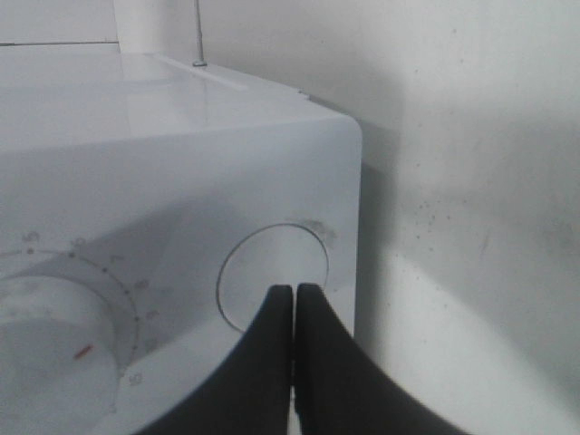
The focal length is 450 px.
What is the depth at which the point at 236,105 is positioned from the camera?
14.5 cm

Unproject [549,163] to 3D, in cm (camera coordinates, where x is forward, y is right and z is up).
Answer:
(9.8, 5.6, 0.8)

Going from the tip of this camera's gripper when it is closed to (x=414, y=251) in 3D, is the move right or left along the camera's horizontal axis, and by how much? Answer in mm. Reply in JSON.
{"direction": "right", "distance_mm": 40}

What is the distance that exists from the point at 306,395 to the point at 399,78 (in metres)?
0.096

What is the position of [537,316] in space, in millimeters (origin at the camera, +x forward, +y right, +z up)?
(106, 58, -27)

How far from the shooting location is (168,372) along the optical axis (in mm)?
128

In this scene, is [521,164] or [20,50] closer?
[521,164]

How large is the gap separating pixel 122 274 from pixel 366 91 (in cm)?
9.8

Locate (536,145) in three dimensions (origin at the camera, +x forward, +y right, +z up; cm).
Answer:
(10.1, 5.4, 1.2)

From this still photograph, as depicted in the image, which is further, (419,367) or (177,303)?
(419,367)

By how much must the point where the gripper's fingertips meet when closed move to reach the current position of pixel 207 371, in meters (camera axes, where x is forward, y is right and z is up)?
(0.013, -0.024, -0.019)

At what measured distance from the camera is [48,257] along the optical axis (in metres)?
0.105

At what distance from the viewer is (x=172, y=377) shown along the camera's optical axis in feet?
0.423

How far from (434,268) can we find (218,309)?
0.065 m

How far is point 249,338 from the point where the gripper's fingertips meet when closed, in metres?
0.033

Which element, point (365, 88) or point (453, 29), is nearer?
point (453, 29)

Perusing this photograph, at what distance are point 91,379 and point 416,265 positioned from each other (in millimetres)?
97

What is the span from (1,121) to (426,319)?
13.6 centimetres

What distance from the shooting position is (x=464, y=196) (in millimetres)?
122

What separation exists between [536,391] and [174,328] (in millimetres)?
92

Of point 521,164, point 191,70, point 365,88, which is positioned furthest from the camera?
point 191,70

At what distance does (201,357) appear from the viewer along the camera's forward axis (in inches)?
5.16

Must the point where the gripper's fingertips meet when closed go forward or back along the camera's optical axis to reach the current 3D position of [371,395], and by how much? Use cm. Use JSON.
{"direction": "back", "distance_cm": 5.0}

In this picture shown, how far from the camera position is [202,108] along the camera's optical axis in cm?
14.0

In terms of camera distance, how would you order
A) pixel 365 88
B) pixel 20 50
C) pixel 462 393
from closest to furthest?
pixel 462 393, pixel 365 88, pixel 20 50

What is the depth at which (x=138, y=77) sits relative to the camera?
21.9 cm

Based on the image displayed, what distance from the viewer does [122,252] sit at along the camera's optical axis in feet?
0.365
